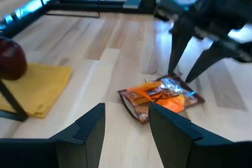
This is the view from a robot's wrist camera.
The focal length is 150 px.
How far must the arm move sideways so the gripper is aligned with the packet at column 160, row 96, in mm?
right by 70 millimetres
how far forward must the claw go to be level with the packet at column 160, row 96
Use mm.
126 millimetres
